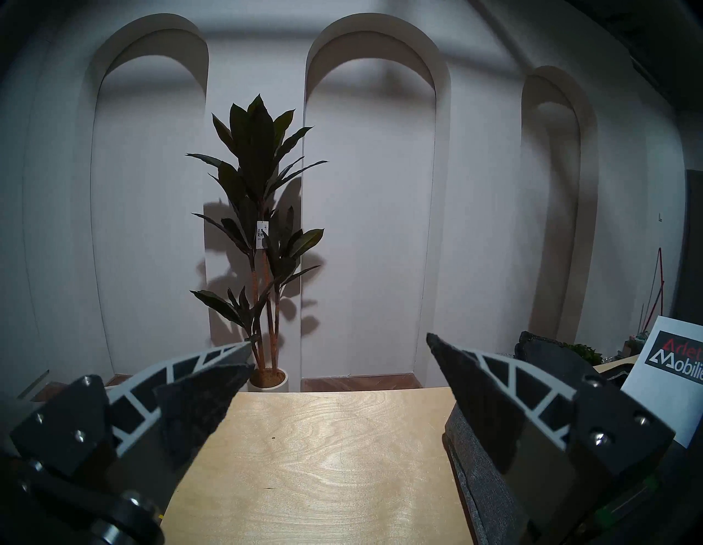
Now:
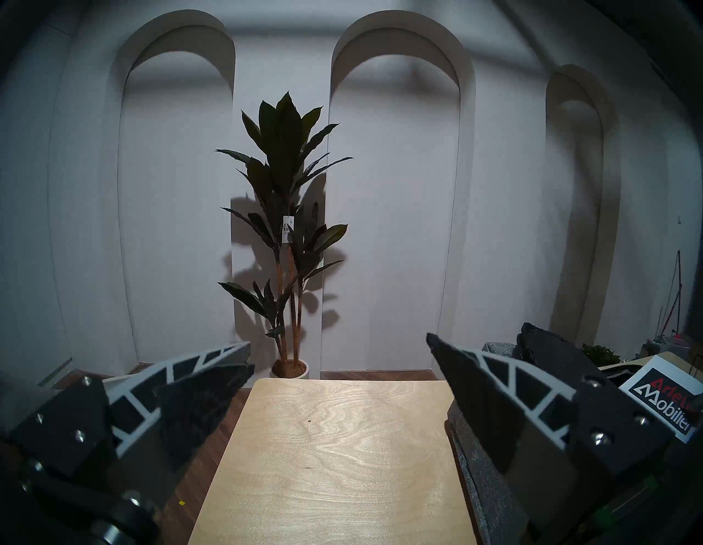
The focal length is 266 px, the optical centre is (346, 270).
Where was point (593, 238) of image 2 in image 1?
[570, 239]
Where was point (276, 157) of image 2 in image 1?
[248, 161]
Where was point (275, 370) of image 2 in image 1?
[253, 379]
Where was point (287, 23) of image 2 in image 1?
[261, 26]
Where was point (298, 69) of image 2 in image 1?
[272, 72]
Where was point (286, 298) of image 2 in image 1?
[262, 305]
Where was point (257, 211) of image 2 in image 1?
[230, 216]
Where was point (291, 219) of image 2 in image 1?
[266, 224]
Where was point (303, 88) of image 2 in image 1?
[277, 92]
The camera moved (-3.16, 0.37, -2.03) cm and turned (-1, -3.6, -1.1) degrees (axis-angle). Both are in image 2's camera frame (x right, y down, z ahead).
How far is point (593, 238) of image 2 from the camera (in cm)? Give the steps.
Match in image 1: (570, 239)
Lens distortion: too large to triangulate
Depth by eye ~ 177.9 cm
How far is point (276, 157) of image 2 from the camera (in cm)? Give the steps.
Match in image 1: (248, 161)
Lens distortion: small
Without the rotation = (248, 161) rotated by (1, 3.6, 1.1) degrees = (268, 156)
Parallax in x = 268 - 276 = -8 px, too small to triangulate
Depth by eye ~ 104.9 cm
